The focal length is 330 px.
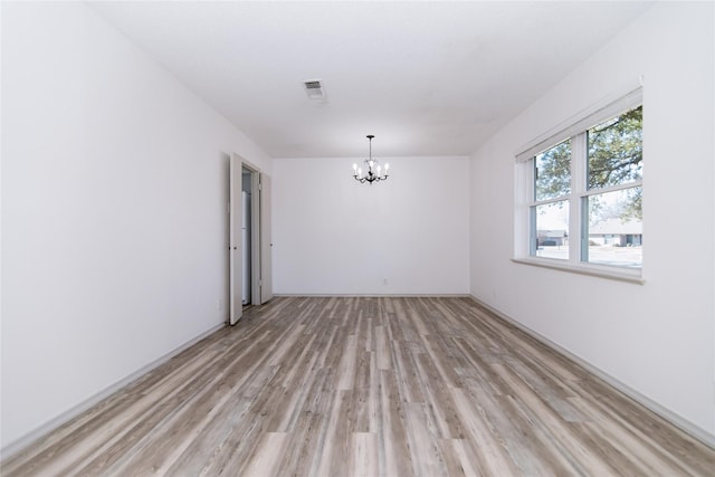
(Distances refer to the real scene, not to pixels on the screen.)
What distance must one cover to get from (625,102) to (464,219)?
12.5ft

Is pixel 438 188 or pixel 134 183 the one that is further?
pixel 438 188

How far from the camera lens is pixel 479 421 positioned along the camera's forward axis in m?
1.94

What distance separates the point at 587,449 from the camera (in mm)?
1682

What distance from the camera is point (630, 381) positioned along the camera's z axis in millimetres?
2270

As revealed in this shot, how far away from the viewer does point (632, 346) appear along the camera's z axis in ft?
7.44

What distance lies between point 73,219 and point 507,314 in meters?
4.58

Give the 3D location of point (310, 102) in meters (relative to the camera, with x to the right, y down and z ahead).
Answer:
(-0.52, -1.50, 3.61)

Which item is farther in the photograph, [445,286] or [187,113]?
[445,286]

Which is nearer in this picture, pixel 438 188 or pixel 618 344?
pixel 618 344

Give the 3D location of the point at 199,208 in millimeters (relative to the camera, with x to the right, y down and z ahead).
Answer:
(-1727, -330, 3588)

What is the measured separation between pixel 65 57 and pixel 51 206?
92 cm

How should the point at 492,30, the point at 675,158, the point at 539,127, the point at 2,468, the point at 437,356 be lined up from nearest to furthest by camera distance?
1. the point at 2,468
2. the point at 675,158
3. the point at 492,30
4. the point at 437,356
5. the point at 539,127

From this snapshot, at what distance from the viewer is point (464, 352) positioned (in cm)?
314

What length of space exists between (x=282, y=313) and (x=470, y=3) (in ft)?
13.9

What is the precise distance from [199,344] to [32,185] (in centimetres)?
215

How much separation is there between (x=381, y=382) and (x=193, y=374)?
1.52m

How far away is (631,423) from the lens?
75.4 inches

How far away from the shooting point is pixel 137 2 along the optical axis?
6.96ft

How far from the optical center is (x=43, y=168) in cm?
184

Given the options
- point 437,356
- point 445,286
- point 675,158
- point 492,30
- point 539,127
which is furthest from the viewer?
point 445,286

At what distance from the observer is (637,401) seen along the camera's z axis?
7.14ft

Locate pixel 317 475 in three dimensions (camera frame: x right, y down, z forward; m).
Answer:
(-0.18, 1.09, 1.51)
